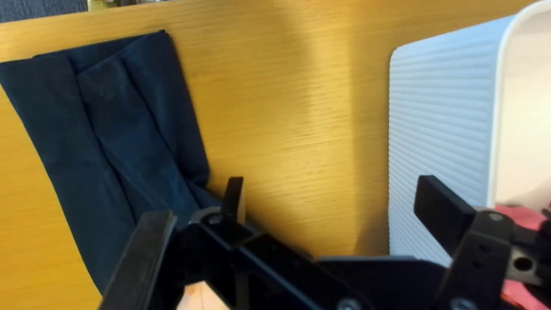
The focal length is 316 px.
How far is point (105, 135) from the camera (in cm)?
31.6
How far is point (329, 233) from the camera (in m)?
0.368
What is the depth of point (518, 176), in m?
0.362
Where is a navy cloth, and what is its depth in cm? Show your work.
Position in the image: (108, 142)
Edge pixels: (50, 179), (193, 111)
Apparent size = sqrt((193 - 50)^2 + (179 - 111)^2) = 158 px
Physical size: about 16.3 cm
Distance = focal length * physical size / apparent size = 316 * 16.3 / 158 = 32.6 cm
